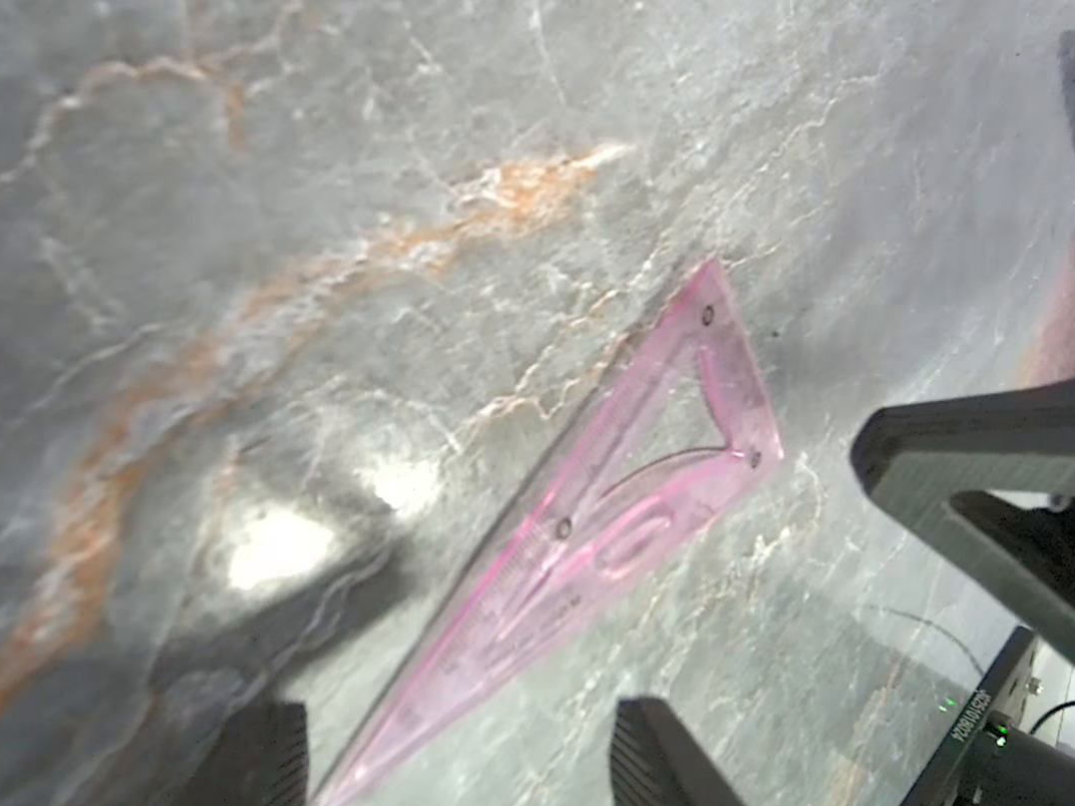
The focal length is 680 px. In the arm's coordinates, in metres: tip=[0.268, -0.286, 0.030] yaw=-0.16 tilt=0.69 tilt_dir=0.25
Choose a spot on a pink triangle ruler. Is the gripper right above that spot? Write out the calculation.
Pink triangle ruler: at (608, 521)
Spot straight below the gripper: (384, 673)
Gap right in the picture ≈ 0.053 m
Gap up in the picture ≈ 0.010 m
Picture right, in the arm's axes = (cos(yaw), sin(yaw)) = (cos(-0.16), sin(-0.16)) = (0.987, -0.159)
Picture up, in the arm's axes = (-sin(yaw), cos(yaw)) = (0.159, 0.987)
Move = gap right * picture right + gap up * picture up = 0.053 * (0.987, -0.159) + 0.010 * (0.159, 0.987) = (0.054, 0.001) m
New position = tip + move = (0.268, -0.286) + (0.054, 0.001) = (0.322, -0.285) m
Length of the move = sqrt(0.054^2 + 0.001^2) = 0.054 m
Lined up (within 0.02 m)? 0.054 >= 0.02, so no
